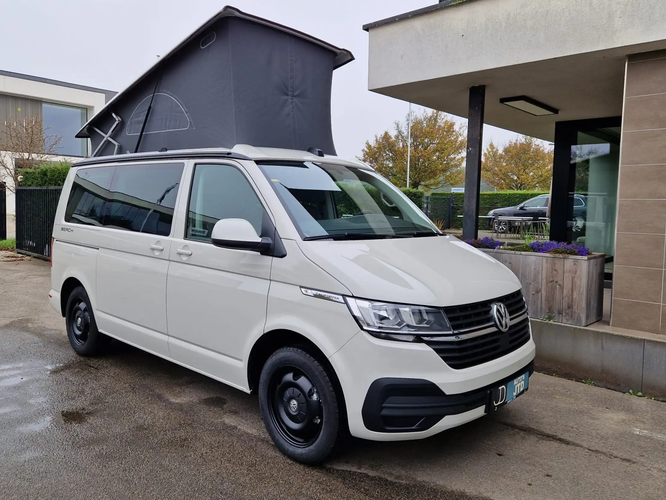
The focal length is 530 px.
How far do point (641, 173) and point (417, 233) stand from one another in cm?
273

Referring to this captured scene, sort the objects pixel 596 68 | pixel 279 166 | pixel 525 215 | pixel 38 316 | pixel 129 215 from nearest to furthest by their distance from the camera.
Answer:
pixel 279 166, pixel 129 215, pixel 596 68, pixel 38 316, pixel 525 215

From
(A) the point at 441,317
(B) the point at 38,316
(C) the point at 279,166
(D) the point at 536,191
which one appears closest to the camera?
(A) the point at 441,317

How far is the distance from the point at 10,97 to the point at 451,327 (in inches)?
1577

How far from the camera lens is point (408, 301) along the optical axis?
3021mm

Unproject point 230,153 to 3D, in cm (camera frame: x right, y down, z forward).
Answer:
(-79, -74, 399)

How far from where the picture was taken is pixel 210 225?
4010 millimetres

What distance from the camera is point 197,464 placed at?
341cm

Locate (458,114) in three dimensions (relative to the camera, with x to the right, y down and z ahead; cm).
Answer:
(209, -226, 874)

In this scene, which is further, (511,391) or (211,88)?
(211,88)

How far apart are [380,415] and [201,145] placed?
9.39 feet

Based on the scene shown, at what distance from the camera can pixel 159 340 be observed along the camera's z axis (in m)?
4.40

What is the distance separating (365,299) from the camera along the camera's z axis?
3.04 m

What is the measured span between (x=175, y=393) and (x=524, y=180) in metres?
33.5

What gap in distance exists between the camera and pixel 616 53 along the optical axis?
528 cm

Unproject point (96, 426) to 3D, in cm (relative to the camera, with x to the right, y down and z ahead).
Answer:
(-176, 131, 394)

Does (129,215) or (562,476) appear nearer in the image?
(562,476)

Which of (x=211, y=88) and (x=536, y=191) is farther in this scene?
(x=536, y=191)

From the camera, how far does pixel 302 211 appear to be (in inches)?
144

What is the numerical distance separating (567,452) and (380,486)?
147cm

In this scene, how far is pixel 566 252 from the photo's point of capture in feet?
18.4

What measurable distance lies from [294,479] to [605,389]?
338 cm

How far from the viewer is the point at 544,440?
12.8 feet
